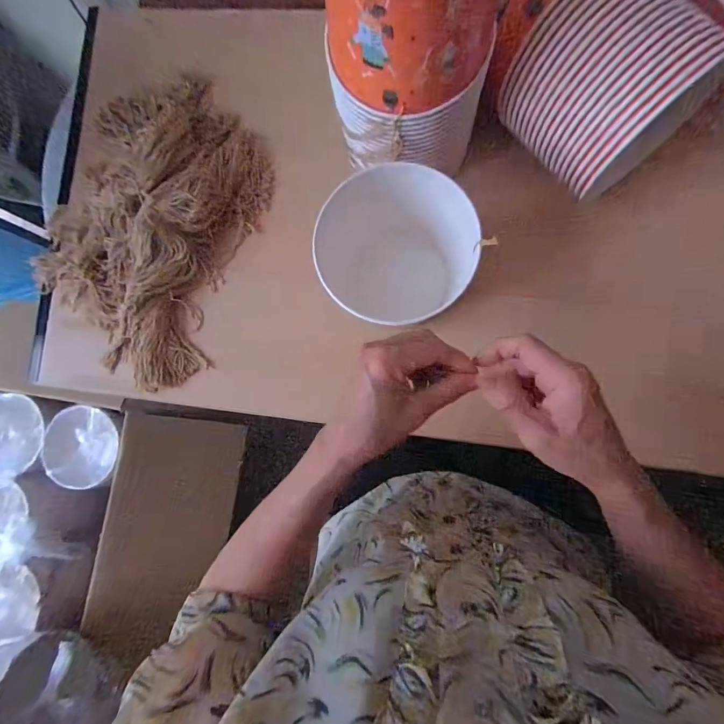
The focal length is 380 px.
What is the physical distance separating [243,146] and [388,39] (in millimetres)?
294

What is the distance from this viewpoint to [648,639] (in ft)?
0.823

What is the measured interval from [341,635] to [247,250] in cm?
47.6

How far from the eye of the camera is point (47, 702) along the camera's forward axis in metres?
0.573

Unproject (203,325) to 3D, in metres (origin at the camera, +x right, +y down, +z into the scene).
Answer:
(-0.224, -0.051, 0.530)

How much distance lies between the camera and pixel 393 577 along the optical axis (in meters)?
0.291

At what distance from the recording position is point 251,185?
52.1cm

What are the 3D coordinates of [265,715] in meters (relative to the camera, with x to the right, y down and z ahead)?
(-0.057, 0.211, 0.225)

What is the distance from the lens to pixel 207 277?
0.522 metres

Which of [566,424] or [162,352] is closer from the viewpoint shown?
[566,424]

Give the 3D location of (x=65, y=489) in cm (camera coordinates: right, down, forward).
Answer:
(-58.3, 25.1, 74.1)

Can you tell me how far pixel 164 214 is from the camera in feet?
1.569

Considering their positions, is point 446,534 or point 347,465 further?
point 446,534

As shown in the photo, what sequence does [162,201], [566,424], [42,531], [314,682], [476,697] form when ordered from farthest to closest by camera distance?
1. [42,531]
2. [162,201]
3. [566,424]
4. [314,682]
5. [476,697]

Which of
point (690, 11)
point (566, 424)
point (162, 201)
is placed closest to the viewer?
point (566, 424)

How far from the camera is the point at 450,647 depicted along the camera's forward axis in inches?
9.46

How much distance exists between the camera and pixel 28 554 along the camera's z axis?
0.715m

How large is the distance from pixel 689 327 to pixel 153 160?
795mm

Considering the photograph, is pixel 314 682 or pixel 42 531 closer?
pixel 314 682

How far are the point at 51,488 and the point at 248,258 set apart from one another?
0.620m

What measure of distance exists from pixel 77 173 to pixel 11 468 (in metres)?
0.604

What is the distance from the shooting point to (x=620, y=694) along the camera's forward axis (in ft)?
0.708

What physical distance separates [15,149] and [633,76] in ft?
3.403
